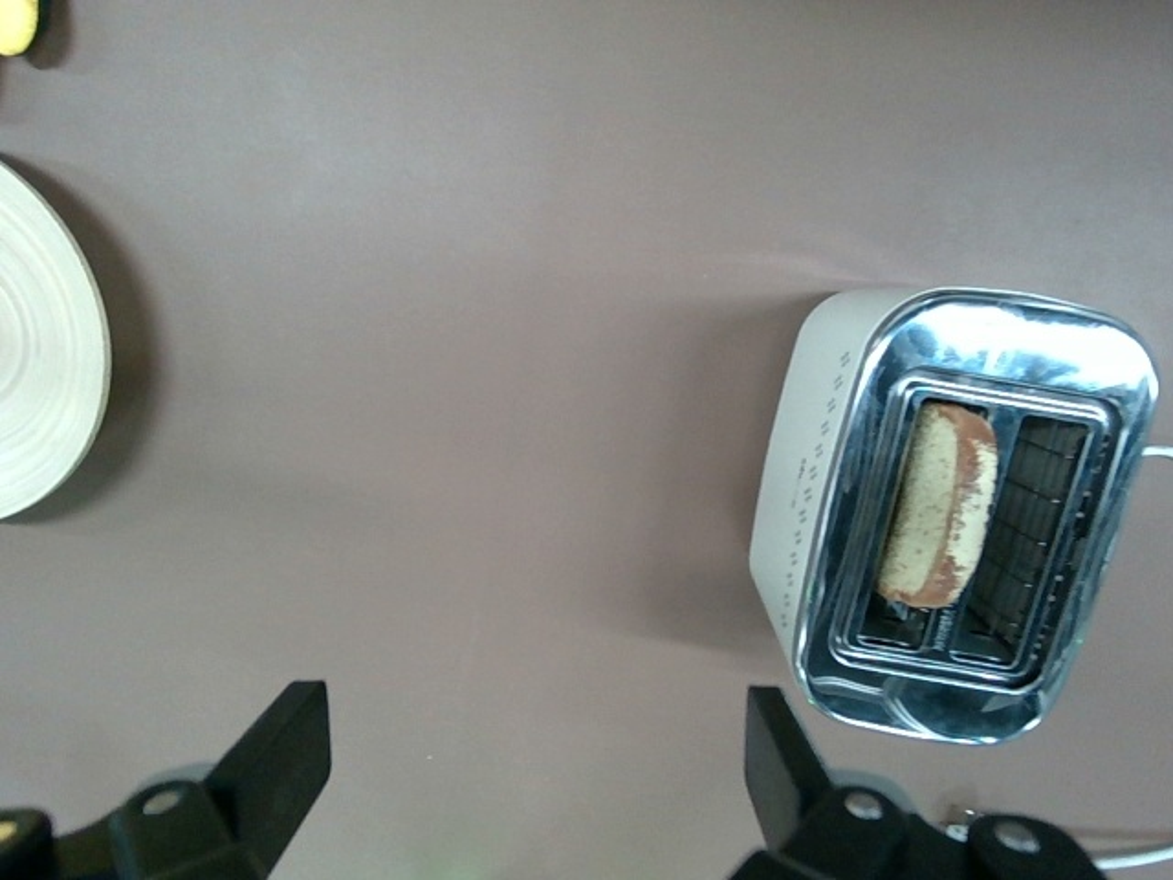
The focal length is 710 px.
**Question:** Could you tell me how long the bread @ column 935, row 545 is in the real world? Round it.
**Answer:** Roughly 0.11 m.

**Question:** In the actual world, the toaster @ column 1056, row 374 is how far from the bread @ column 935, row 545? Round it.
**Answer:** Roughly 0.10 m.

